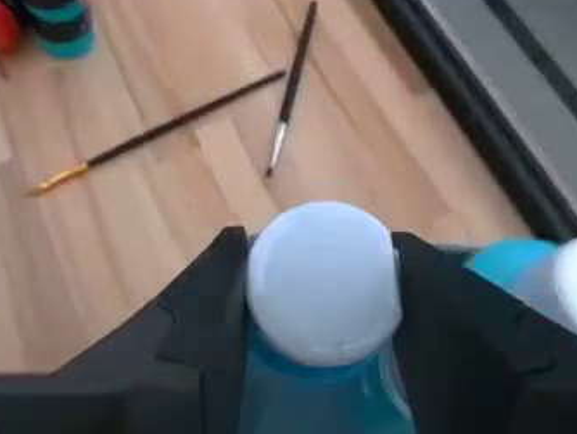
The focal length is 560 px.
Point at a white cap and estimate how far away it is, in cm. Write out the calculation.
Position in the image: (325, 282)
Edge pixels: (312, 204), (330, 365)
Size in pixels = sqrt((330 - 312)^2 + (365 - 204)^2) = 162 px
Real size ≈ 2.6 cm
Distance from the camera = focal length * real size / size in pixels = 560 * 2.6 / 162 = 9.0 cm
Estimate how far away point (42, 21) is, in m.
0.303
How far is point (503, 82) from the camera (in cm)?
149.5
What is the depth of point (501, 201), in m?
0.332
